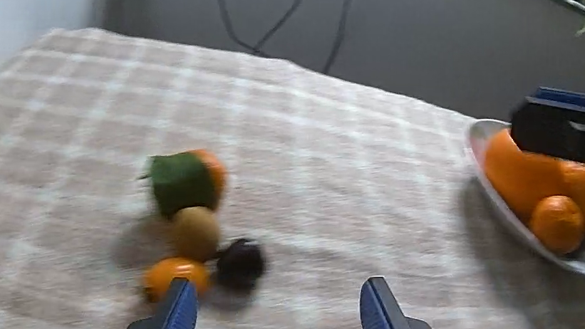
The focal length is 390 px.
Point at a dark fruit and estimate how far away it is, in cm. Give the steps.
Position in the image: (242, 261)
Edge pixels: (217, 264), (265, 264)
Size in pixels = 265 − 217 = 48 px
True size ≈ 2.3 cm
Depth = focal length × true size / size in pixels = 390 × 2.3 / 48 = 18.7 cm
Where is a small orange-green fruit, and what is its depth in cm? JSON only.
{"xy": [159, 274], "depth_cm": 15.6}
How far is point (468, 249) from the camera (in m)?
0.24
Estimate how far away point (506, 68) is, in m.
0.64
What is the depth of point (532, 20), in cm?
56.2
